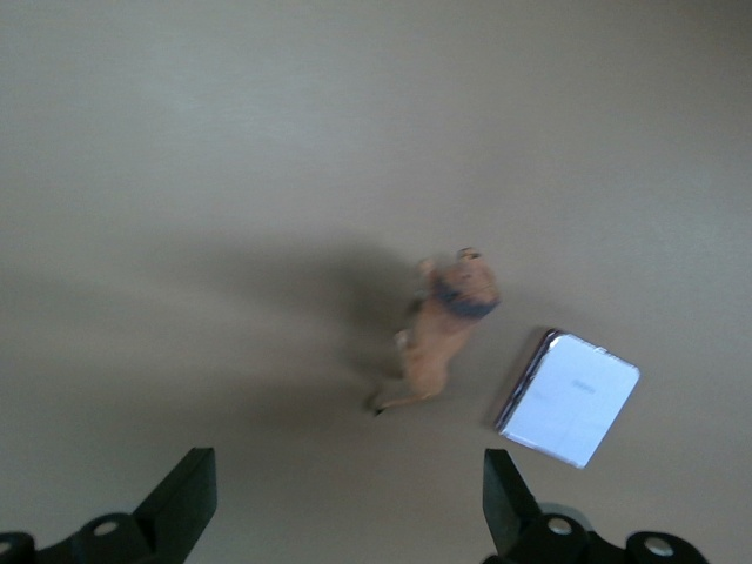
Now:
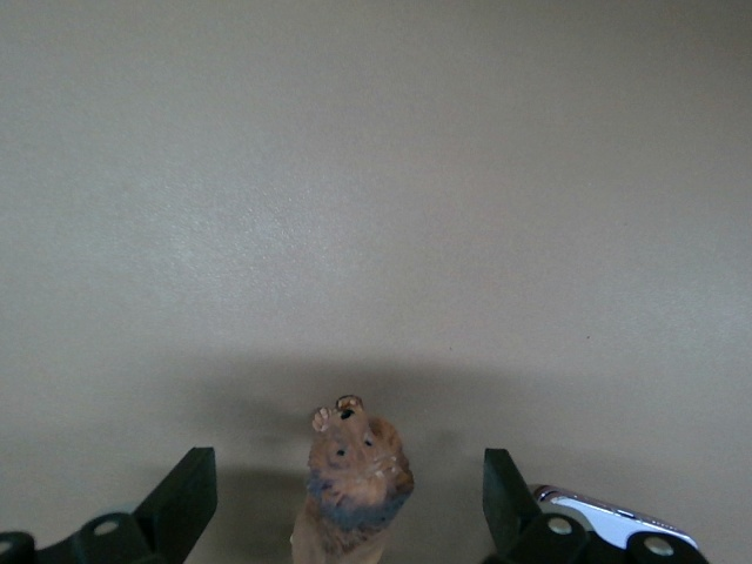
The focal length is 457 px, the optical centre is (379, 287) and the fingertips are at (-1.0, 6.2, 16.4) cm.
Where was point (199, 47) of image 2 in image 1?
out of view
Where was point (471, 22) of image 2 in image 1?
out of view
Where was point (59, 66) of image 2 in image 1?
out of view
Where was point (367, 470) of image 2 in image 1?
[484, 286]
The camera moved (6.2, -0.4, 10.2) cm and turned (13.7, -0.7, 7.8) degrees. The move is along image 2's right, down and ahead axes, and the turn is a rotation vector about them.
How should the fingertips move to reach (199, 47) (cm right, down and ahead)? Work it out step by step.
Match in image 1: out of view, so can't triangulate
Depth by eye ≈ 19.7 cm
Right of the camera ≈ -7.9 cm
Down from the camera ≈ -10.5 cm
Offset = (right, down, depth) − fingertips = (-7.9, -10.5, 19.7) − (-1.0, 6.2, 16.4) = (-6.9, -16.7, 3.3) cm
Between the fingers? no
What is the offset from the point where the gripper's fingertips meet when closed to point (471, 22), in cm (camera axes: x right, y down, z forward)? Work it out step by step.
Match in image 1: out of view, so can't triangulate
Depth by eye ≈ 21.4 cm
Right of the camera = (x − centre x) × depth / focal length = (471 − 379) × 21.4 / 457 = 4.3 cm
Down from the camera = (y − centre y) × depth / focal length = (22 − 287) × 21.4 / 457 = -12.4 cm
Offset = (right, down, depth) − fingertips = (4.3, -12.4, 21.4) − (-1.0, 6.2, 16.4) = (5.3, -18.6, 5.0) cm
Between the fingers? no
